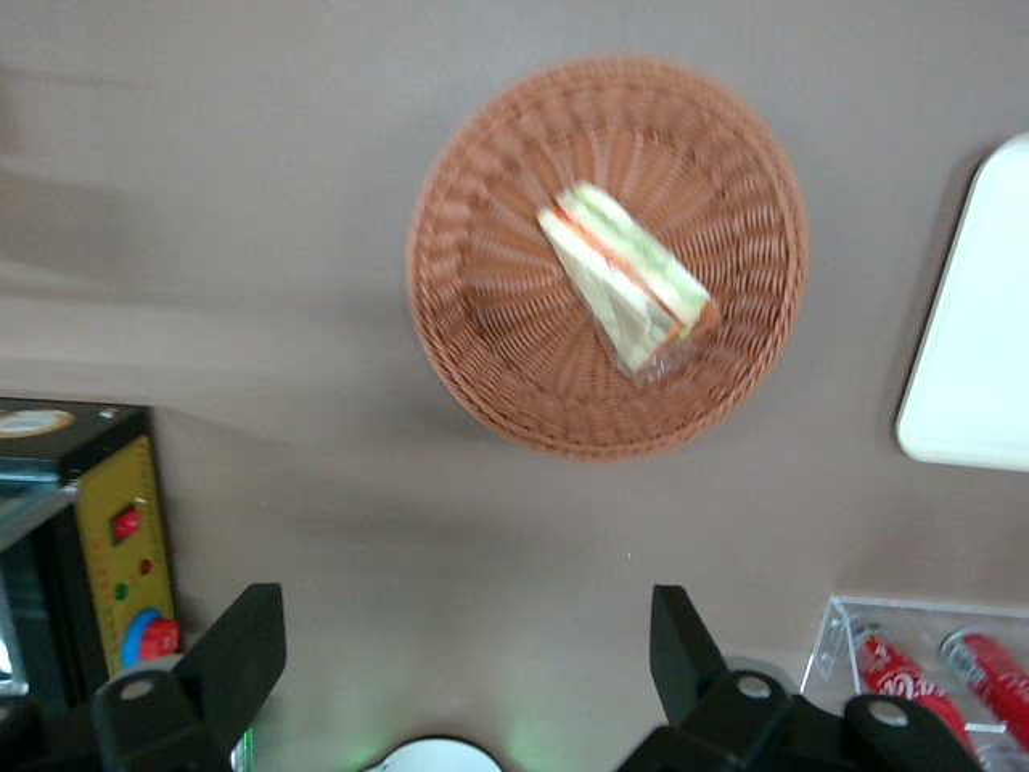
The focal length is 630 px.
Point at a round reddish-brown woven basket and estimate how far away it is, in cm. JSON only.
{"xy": [483, 304], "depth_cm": 50.5}
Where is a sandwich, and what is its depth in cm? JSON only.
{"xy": [627, 282], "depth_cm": 41.0}
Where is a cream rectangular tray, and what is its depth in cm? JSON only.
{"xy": [975, 338], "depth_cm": 51.7}
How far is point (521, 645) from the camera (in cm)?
62.9
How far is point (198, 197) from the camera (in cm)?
49.3
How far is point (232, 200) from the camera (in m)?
0.493
